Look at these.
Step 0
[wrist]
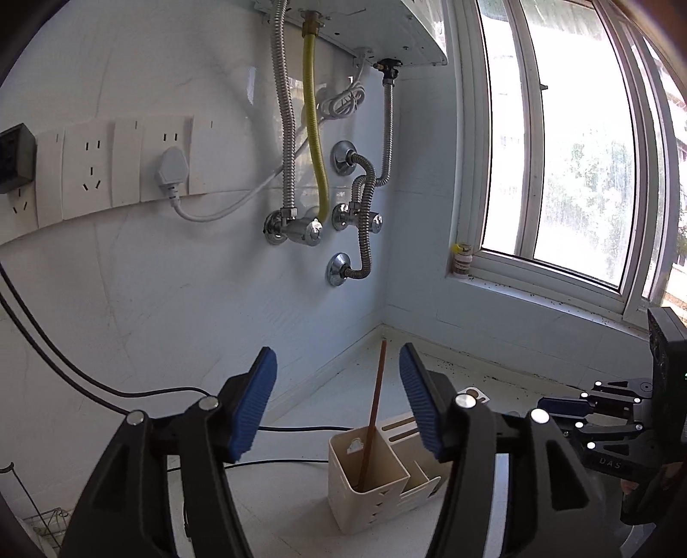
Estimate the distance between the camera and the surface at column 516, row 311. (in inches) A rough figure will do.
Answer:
Around 20 in.
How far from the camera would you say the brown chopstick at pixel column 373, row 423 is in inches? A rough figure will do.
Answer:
Around 10 in.
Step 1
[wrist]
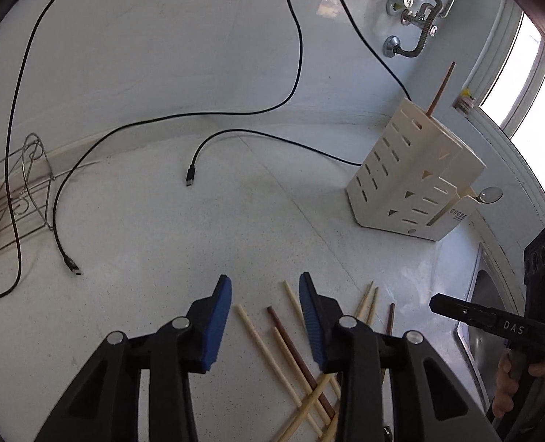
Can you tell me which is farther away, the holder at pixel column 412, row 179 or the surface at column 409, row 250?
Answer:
The surface at column 409, row 250.
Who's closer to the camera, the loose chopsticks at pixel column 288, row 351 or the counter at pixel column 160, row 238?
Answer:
The loose chopsticks.
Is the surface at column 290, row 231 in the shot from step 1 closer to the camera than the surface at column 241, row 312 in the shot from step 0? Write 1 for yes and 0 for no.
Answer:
1
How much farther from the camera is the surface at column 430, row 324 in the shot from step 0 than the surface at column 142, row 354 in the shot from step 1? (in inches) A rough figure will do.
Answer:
23 in.
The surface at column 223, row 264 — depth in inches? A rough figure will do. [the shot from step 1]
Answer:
Around 8 in.
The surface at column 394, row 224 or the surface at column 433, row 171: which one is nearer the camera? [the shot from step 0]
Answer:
The surface at column 433, row 171.
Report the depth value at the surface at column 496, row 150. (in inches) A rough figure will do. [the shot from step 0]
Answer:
Around 20 in.
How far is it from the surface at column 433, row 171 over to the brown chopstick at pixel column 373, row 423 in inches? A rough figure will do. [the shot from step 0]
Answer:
Around 21 in.
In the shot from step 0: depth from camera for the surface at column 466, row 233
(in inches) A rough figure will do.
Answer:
Around 23 in.
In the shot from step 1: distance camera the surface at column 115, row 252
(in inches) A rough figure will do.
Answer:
Around 7 in.
